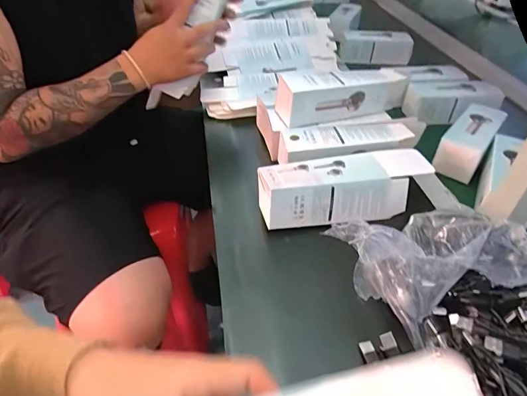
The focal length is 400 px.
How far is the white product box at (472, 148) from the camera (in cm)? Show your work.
Edges: (486, 106), (446, 176)
Actual span ≈ 13.1 cm
Apparent span = √((486 − 446)² + (176 − 106)²) = 81 px
Depth = focal length × actual span / apparent span = 400 × 13.1 / 81 = 64.7 cm
